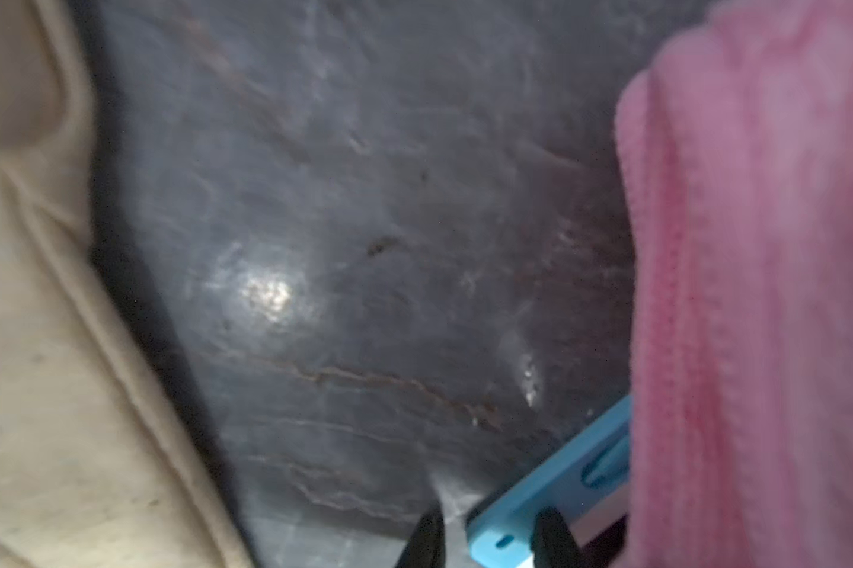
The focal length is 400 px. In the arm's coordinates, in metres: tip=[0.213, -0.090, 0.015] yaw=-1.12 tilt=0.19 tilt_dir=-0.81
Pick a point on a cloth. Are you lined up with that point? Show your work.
Cloth: at (79, 560)
Spot straight below the gripper: (477, 534)
Gap right in the picture ≈ -0.077 m
Gap up in the picture ≈ 0.013 m (measured in the arm's xy plane; from this camera angle, the point appears below the landing spot)
Picture right, in the arm's axes = (cos(yaw), sin(yaw)) = (cos(-1.12), sin(-1.12)) = (0.436, -0.900)
Picture up, in the arm's axes = (-sin(yaw), cos(yaw)) = (0.900, 0.436)
Move = gap right × picture right + gap up × picture up = -0.077 × (0.436, -0.900) + 0.013 × (0.900, 0.436) = (-0.022, 0.075) m
Target = tip + move = (0.213, -0.090) + (-0.022, 0.075) = (0.191, -0.015) m
Length of the move = √((-0.022)² + 0.075²) = 0.078 m
Lined up (within 0.02 m)? 0.078 ≥ 0.02, so no
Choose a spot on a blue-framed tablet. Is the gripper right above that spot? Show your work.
Blue-framed tablet: at (580, 478)
Spot straight below the gripper: (477, 534)
Gap right in the picture ≈ 0.024 m
Gap up in the picture ≈ 0.015 m
Picture right, in the arm's axes = (cos(yaw), sin(yaw)) = (cos(-1.12), sin(-1.12)) = (0.436, -0.900)
Picture up, in the arm's axes = (-sin(yaw), cos(yaw)) = (0.900, 0.436)
Move = gap right × picture right + gap up × picture up = 0.024 × (0.436, -0.900) + 0.015 × (0.900, 0.436) = (0.024, -0.015) m
Target = tip + move = (0.213, -0.090) + (0.024, -0.015) = (0.237, -0.105) m
Length of the move = √(0.024² + (-0.015)²) = 0.028 m
Lined up (within 0.02 m)? 0.028 ≥ 0.02, so no
